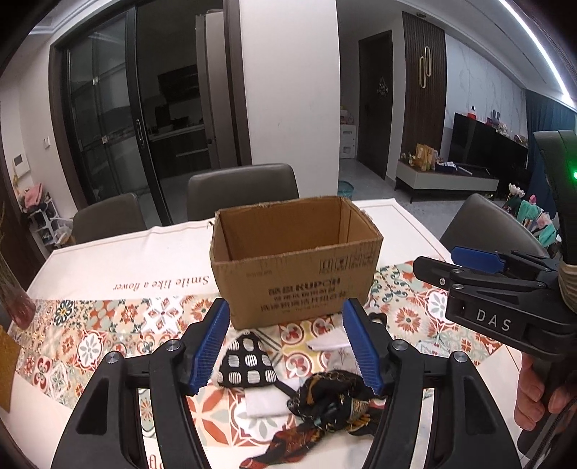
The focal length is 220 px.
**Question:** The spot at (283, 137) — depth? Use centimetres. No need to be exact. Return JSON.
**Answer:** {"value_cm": 129}

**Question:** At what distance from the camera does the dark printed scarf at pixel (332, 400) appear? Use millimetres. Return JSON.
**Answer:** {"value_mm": 206}

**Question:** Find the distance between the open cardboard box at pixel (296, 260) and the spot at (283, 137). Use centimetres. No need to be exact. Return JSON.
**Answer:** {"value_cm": 123}

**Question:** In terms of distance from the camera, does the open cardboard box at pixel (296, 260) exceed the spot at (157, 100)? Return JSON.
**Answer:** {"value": false}

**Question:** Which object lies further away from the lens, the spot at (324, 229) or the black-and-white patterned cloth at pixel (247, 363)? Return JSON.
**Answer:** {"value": "spot at (324, 229)"}

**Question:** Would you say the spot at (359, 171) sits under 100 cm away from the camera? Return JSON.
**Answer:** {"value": false}

